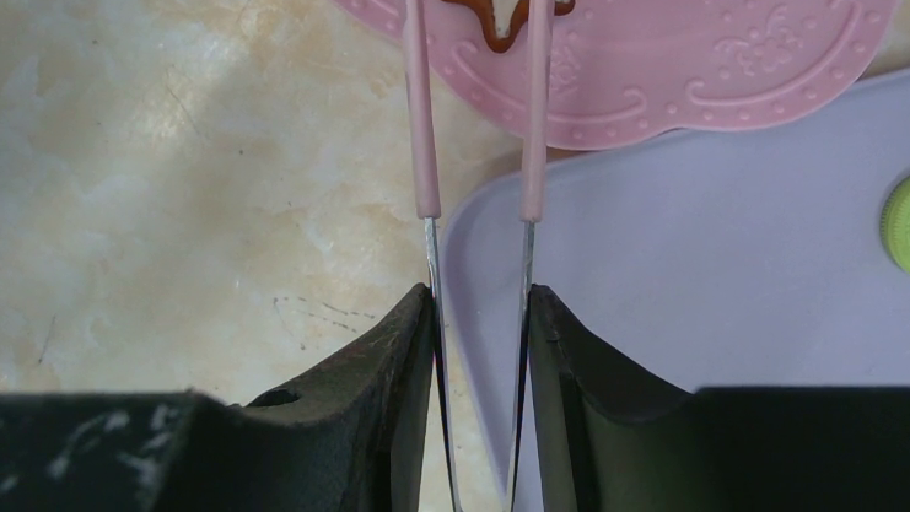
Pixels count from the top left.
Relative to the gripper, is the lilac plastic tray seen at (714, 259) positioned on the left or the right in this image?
right

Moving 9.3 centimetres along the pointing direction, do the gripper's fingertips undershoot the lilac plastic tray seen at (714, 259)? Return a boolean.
false

